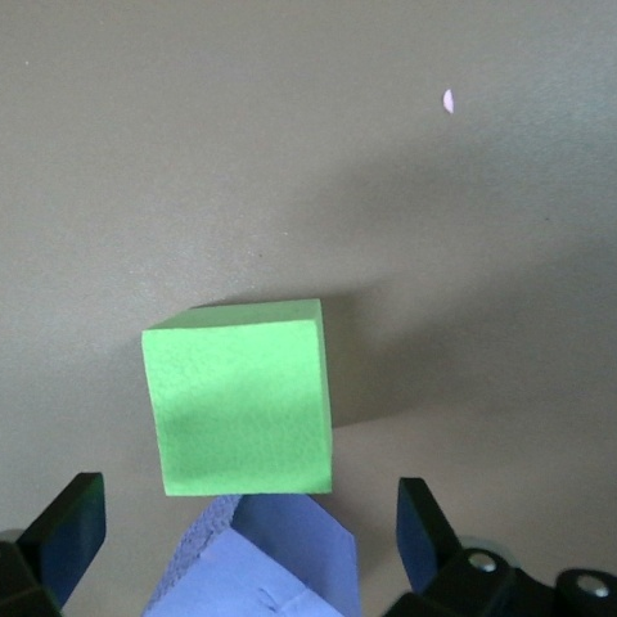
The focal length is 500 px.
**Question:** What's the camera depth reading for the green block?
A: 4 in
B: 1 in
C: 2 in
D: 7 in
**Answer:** D

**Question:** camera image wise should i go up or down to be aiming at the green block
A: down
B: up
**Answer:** B

